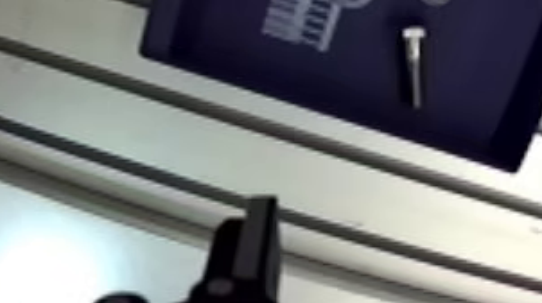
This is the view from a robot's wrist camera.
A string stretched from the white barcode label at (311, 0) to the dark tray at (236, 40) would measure five centimetres.
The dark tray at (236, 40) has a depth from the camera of thirty-six centimetres.
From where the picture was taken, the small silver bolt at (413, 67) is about thirty-five centimetres away.
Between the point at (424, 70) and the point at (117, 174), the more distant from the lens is the point at (117, 174).
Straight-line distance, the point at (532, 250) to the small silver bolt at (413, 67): fifteen centimetres.
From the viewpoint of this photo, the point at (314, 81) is thirty-seven centimetres away.
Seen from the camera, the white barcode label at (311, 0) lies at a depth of thirty-five centimetres.
